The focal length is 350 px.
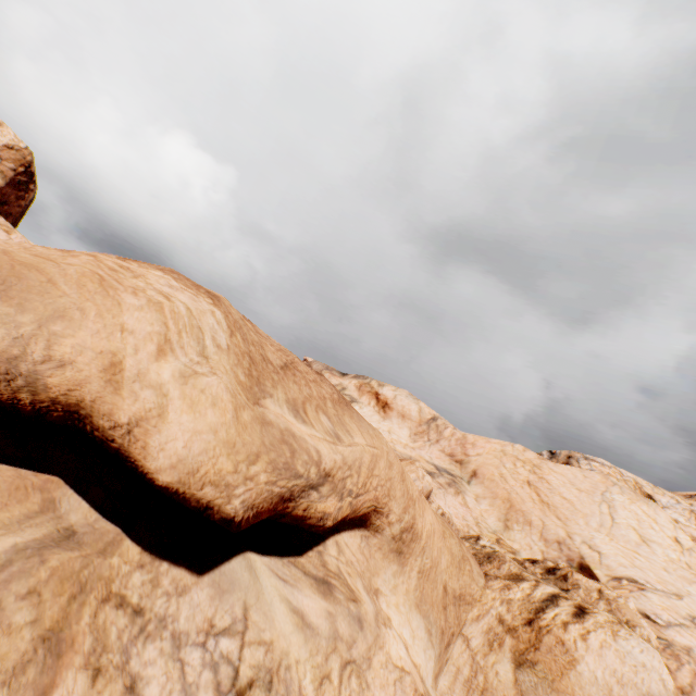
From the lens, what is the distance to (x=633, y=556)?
17.7 meters

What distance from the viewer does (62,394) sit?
372 centimetres

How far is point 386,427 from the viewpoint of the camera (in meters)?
30.2

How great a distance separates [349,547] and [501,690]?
17.1 feet

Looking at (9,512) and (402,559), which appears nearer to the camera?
(9,512)

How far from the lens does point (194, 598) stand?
15.3 feet

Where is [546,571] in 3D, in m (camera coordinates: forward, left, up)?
(12.22, -6.97, -7.85)

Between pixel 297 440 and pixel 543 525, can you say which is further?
pixel 543 525

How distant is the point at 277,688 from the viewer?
4539 millimetres

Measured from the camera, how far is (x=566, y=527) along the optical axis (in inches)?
770

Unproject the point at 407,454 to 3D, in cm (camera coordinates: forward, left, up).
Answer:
(2527, -430, -770)

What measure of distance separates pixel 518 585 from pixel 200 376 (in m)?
10.7

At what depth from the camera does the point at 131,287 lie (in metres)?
4.70

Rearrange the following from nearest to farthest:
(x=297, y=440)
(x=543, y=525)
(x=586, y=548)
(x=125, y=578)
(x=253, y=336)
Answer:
1. (x=125, y=578)
2. (x=297, y=440)
3. (x=253, y=336)
4. (x=586, y=548)
5. (x=543, y=525)

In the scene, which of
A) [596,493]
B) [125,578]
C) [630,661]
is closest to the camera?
[125,578]

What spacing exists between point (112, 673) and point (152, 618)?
63cm

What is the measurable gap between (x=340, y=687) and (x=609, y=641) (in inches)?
278

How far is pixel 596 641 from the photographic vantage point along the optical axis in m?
8.02

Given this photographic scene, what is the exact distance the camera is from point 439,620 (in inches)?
319

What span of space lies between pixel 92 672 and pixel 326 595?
327 centimetres

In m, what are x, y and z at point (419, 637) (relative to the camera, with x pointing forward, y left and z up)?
(7.27, -1.49, -6.06)

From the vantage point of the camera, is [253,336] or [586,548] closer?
[253,336]

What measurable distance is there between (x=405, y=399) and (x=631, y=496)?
54.6 ft
